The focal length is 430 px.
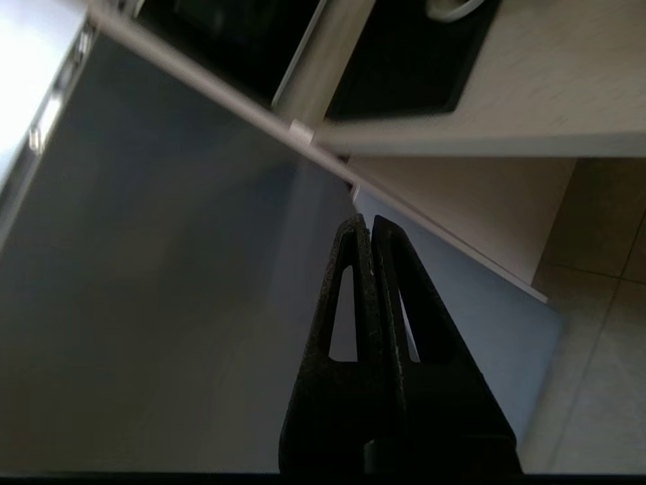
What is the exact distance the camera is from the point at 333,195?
736mm

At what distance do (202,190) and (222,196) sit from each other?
0.031 meters

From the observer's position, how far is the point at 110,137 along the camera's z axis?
1.791 feet

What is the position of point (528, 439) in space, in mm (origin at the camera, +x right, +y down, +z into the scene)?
(506, 484, 1045)

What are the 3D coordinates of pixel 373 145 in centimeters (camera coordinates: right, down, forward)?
(7.3, -14.2, 63.0)

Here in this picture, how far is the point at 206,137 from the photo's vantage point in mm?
613

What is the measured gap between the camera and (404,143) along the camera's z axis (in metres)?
0.582

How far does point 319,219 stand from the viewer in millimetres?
726

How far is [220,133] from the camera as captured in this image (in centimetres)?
62.4

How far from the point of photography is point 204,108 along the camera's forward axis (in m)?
0.606

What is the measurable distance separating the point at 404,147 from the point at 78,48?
0.402 m

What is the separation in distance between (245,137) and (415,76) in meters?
0.258

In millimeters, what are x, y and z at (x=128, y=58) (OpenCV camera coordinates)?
(-243, -231, 547)

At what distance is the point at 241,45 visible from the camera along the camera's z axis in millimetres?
730

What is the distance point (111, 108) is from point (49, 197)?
13.1 cm

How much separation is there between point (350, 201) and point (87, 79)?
16.56 inches

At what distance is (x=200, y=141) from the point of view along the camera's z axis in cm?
61.0

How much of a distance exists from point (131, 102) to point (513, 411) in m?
0.980
